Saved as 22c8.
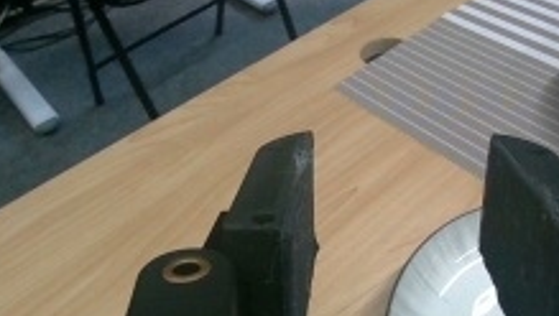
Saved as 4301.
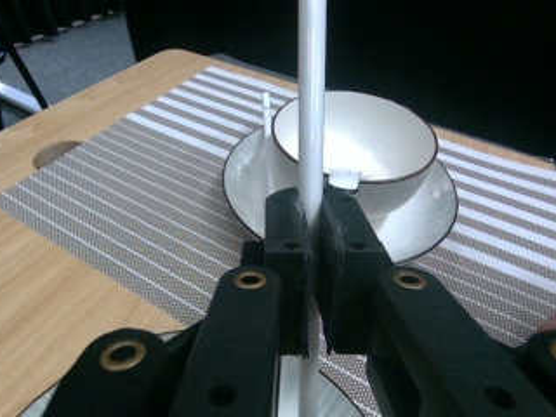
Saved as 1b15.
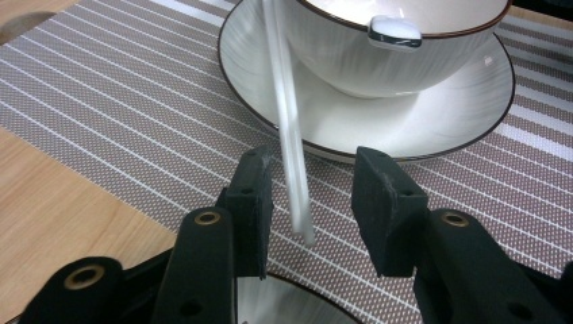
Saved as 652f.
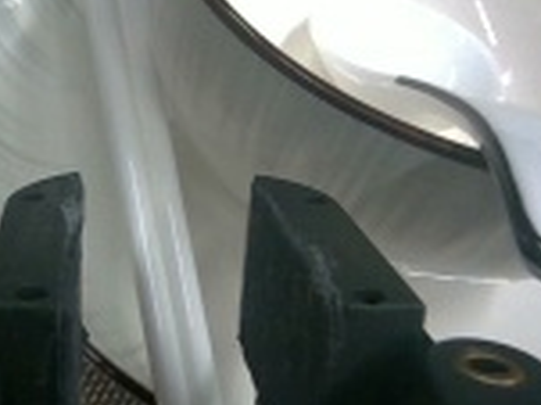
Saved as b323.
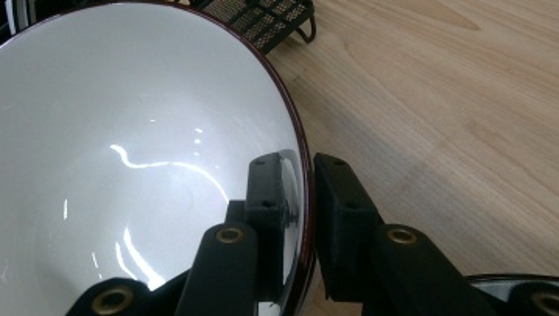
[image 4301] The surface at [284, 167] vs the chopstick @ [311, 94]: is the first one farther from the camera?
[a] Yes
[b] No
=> a
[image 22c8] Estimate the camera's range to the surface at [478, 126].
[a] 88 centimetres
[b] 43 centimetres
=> b
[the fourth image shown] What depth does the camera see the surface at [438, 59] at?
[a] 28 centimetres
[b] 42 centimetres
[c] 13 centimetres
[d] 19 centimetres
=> d
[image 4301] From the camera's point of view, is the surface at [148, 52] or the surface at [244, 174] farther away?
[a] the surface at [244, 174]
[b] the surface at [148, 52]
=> b
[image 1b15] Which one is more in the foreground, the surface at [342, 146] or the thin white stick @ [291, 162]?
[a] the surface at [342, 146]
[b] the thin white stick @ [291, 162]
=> b
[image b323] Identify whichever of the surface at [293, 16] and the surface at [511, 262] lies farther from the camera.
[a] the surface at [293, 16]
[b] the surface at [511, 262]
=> a
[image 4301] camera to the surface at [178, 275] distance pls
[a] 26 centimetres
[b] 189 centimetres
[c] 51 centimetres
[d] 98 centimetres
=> a
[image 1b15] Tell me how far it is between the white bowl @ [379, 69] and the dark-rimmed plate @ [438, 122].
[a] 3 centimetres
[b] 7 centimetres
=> b
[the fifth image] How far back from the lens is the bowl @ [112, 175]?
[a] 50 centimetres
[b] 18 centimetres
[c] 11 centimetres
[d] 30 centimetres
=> b
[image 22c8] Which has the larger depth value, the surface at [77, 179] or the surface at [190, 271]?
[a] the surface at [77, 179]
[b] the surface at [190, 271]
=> a
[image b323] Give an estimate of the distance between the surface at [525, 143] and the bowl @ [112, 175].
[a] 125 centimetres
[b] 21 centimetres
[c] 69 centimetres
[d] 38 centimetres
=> b
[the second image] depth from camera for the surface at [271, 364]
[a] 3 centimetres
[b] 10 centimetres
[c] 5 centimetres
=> c
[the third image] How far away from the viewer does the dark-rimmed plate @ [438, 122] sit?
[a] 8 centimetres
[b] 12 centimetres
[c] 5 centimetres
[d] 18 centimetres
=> d
